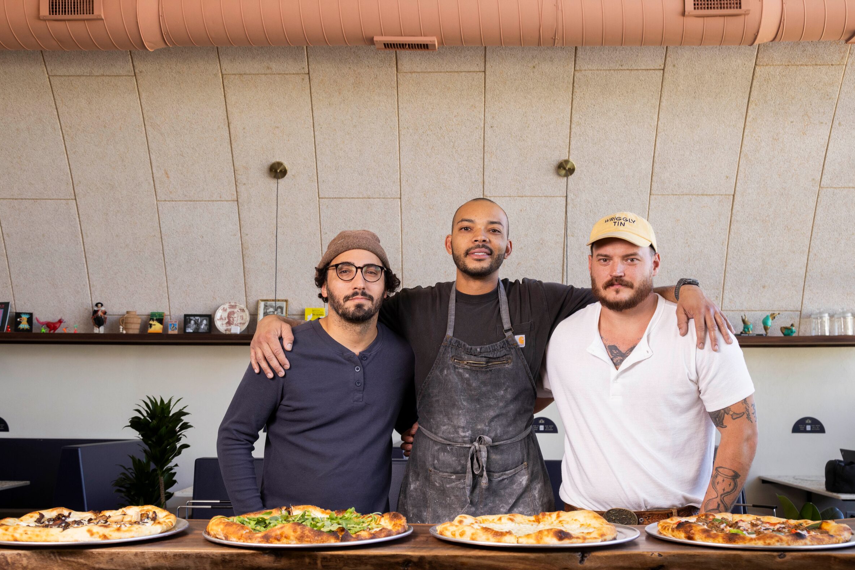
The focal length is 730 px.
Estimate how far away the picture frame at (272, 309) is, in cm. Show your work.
Opposite edges: (257, 309), (287, 309)
Actual size ~ 24.2 cm
Size in pixels = 287 - 257 = 30 px
Depth = focal length * actual size / size in pixels = 730 * 24.2 / 30 = 588.9 cm
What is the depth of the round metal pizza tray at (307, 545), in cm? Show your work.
Opposite edges: (205, 539), (409, 533)
Actual size ~ 37.4 cm
Size in pixels = sqrt((409 - 205)**2 + (539 - 533)**2) = 204 px
Depth = focal length * actual size / size in pixels = 730 * 37.4 / 204 = 133.8 cm
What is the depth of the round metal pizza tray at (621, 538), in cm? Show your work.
Opposite edges: (432, 536), (639, 536)
Actual size ~ 37.7 cm
Size in pixels = 639 - 432 = 207 px
Depth = focal length * actual size / size in pixels = 730 * 37.7 / 207 = 133.0 cm
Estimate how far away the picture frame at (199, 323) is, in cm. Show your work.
Opposite edges: (183, 322), (211, 323)
Actual size ~ 23.0 cm
Size in pixels = sqrt((211 - 183)**2 + (323 - 322)**2) = 28 px
Depth = focal length * actual size / size in pixels = 730 * 23.0 / 28 = 599.6 cm
